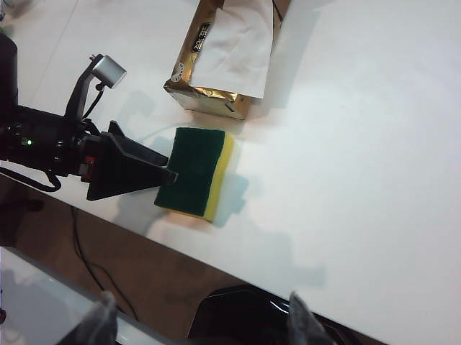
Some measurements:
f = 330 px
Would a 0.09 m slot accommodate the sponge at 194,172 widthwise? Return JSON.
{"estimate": true}
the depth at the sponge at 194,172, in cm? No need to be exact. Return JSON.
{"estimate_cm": 38}
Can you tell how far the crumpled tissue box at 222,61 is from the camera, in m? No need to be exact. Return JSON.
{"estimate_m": 0.37}
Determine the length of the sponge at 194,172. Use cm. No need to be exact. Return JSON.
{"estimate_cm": 10}
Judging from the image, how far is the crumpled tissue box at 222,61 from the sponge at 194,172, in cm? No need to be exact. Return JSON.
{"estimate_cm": 13}
